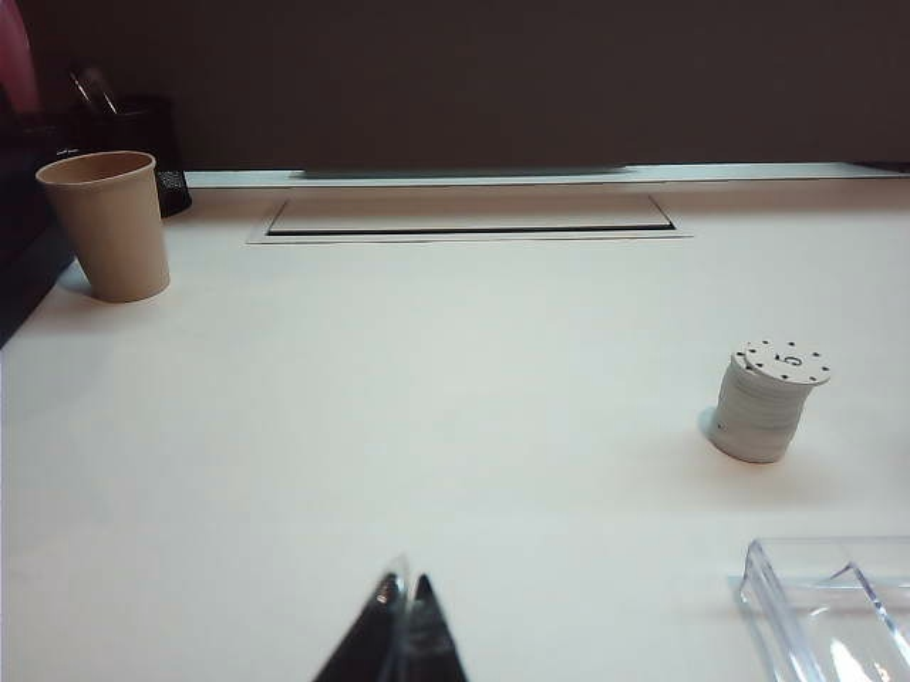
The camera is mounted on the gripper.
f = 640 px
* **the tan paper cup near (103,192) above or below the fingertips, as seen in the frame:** above
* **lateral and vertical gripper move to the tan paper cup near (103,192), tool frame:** 23.5 centimeters to the left / 4.2 centimeters down
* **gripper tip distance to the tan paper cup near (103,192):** 42.9 centimeters
